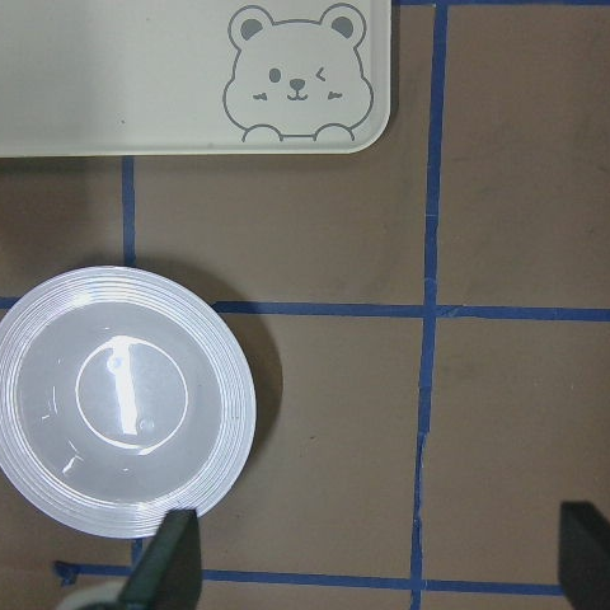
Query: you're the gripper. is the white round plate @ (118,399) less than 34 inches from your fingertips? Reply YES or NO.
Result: YES
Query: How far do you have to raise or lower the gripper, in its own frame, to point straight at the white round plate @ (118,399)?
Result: 2.3 inches down
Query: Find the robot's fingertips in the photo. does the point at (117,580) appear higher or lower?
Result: lower
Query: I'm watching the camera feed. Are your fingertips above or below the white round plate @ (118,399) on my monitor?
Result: below
